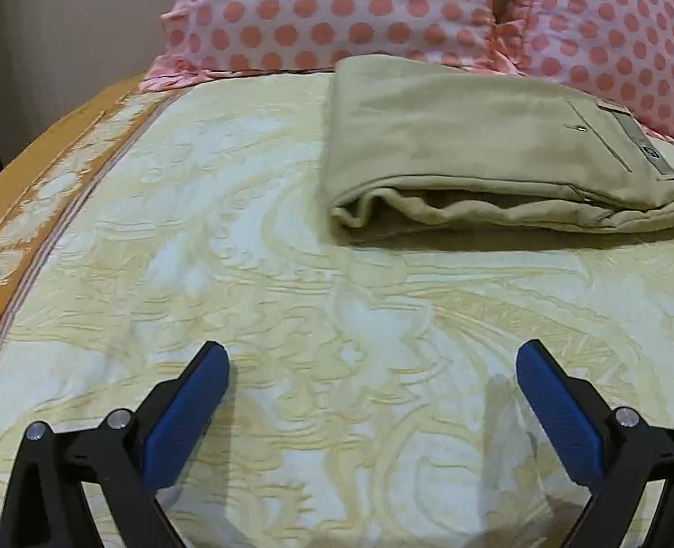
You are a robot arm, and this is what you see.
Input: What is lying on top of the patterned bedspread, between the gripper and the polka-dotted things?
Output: A folded khaki garment is lying on the bedspread.
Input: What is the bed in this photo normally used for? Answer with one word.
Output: Sleeping
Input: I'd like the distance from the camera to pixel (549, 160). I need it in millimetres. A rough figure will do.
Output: 174
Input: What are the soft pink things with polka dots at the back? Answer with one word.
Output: Pillows
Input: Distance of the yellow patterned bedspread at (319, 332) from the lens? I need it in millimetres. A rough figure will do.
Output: 128
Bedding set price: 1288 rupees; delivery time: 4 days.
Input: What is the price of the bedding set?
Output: 1288 rupees
